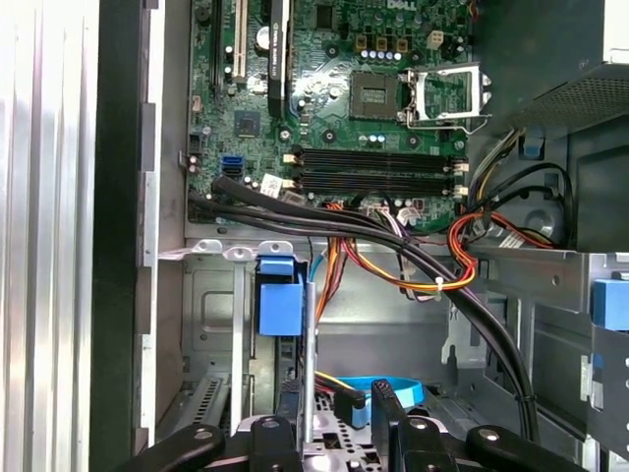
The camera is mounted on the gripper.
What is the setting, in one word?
Computer
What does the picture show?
A gripper reaches into an open desktop computer case with a green circuit board, bundled cables and blue plastic parts.
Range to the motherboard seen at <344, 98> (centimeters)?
34.0 cm.
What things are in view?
Motherboard, memory slots, CPU socket, cables, metal case, blue plastic parts, black gripper
